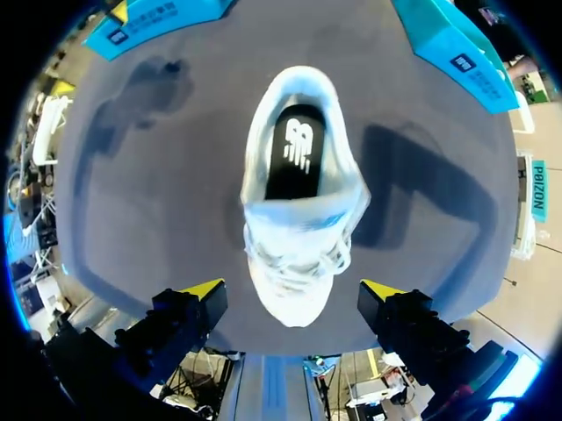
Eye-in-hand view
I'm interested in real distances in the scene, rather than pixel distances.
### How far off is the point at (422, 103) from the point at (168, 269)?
Around 0.529 m, point to point.

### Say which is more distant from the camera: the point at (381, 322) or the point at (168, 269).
I'd go with the point at (168, 269).

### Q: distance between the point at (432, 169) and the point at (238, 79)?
Around 0.347 m, point to point.

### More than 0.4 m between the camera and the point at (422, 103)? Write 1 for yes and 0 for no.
0

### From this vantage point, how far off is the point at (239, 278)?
Depth: 0.248 m.

